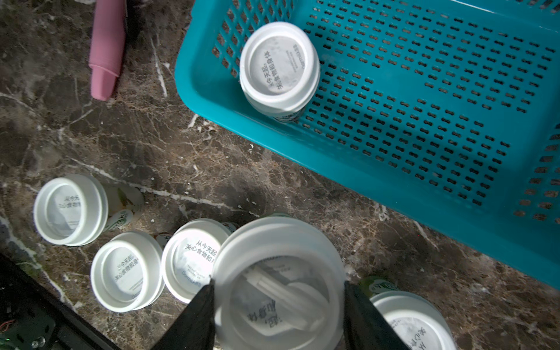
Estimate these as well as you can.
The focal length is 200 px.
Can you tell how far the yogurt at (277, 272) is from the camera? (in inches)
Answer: roughly 3.8 inches
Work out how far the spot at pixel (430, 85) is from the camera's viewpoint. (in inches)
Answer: roughly 8.6 inches
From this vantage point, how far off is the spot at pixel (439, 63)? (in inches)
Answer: roughly 8.5 inches
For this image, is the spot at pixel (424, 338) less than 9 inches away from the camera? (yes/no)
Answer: yes
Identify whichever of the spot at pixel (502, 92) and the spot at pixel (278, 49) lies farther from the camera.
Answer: the spot at pixel (502, 92)
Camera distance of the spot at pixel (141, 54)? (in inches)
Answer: roughly 11.0 inches
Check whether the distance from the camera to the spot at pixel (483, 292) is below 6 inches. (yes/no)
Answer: no
